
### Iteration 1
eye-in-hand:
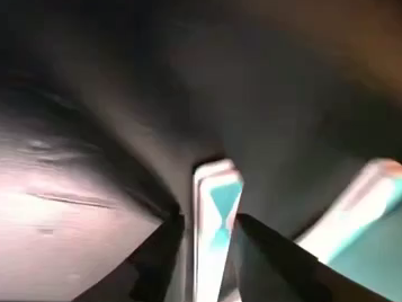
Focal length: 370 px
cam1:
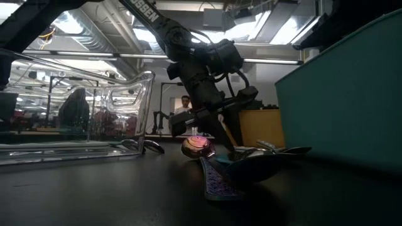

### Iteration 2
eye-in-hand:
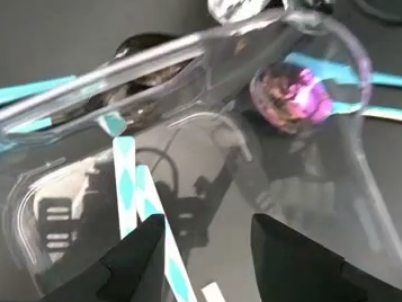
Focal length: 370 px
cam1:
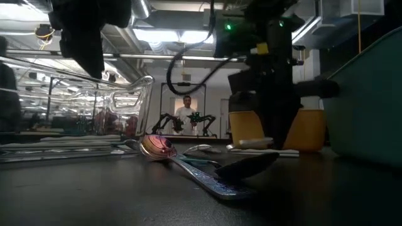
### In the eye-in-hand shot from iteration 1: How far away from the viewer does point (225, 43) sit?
7.7 centimetres

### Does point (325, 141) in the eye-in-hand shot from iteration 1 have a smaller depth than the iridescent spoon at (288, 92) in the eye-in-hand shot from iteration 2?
yep

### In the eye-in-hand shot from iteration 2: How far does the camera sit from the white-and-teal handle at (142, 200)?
20.2 centimetres

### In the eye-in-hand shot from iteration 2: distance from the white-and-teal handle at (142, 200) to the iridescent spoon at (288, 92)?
10.5 centimetres

